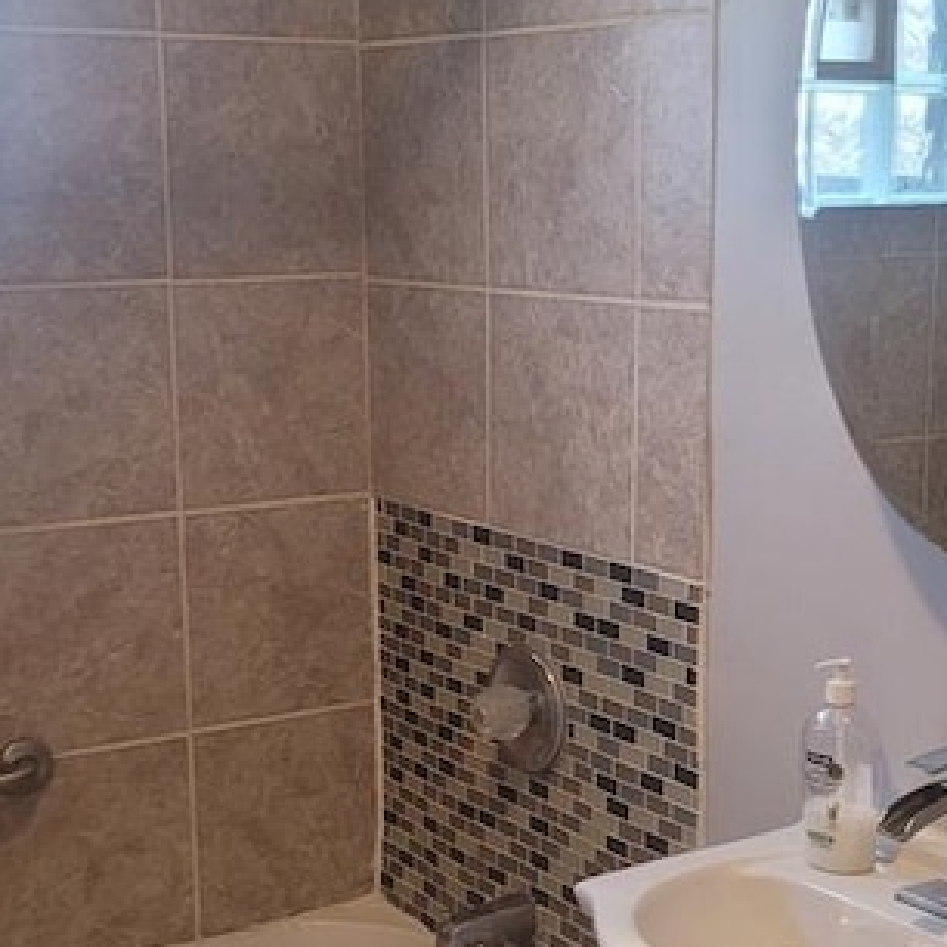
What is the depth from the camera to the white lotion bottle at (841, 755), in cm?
187.8
